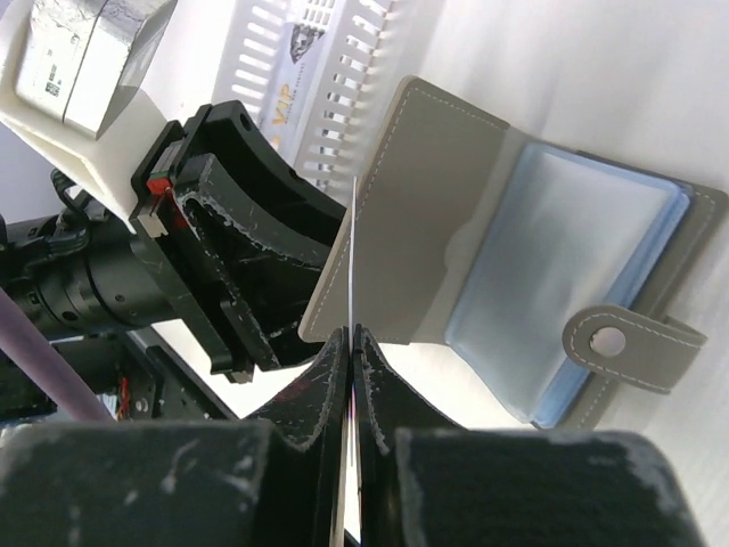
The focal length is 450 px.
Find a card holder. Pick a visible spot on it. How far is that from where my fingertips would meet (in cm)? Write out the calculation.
Where the fingertips would meet: pixel (353, 338), depth: about 14.9 cm
Card holder: pixel (606, 236), depth: about 15.8 cm
Forward = object depth - fingertip depth = 15.8 - 14.9 = 0.9 cm
Right of the fingertips: about 9.0 cm
Down from the fingertips: about -3.5 cm
Straight-line distance = sqrt(forward^2 + right^2 + down^2) = sqrt(0.9^2 + 9.0^2 + (-3.5)^2) = 9.7 cm
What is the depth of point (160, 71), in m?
0.422
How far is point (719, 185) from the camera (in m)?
0.149
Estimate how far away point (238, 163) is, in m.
0.183
